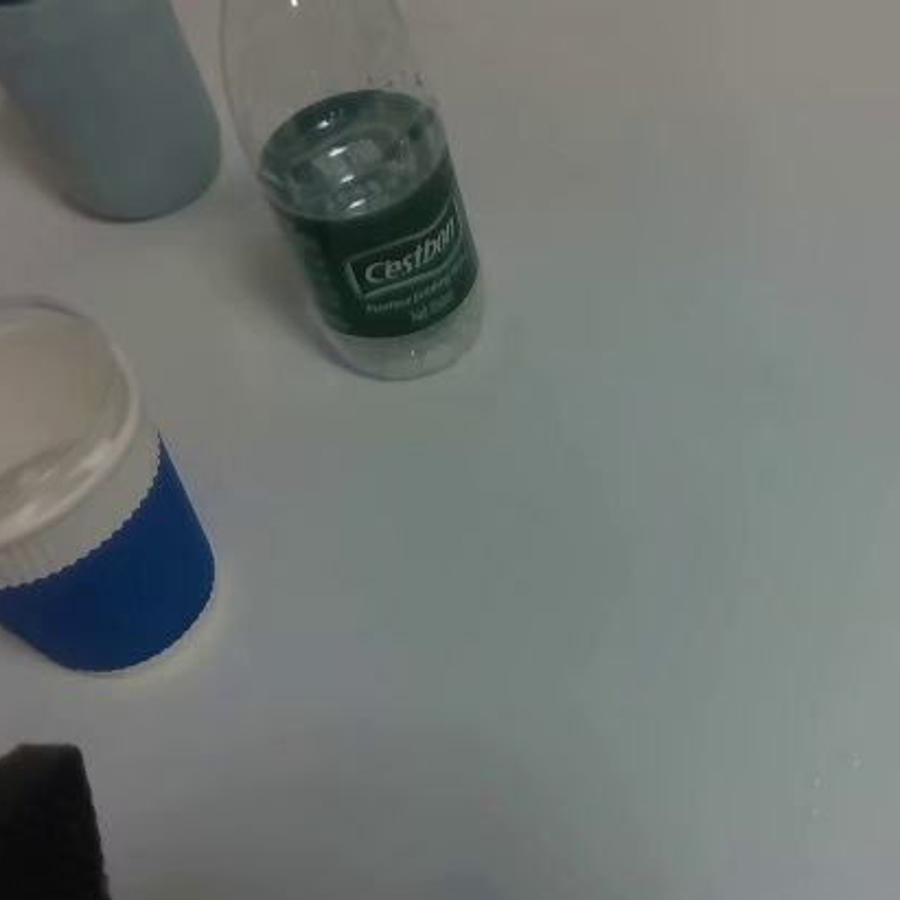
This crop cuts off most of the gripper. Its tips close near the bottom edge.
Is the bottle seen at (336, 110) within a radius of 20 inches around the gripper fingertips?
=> yes
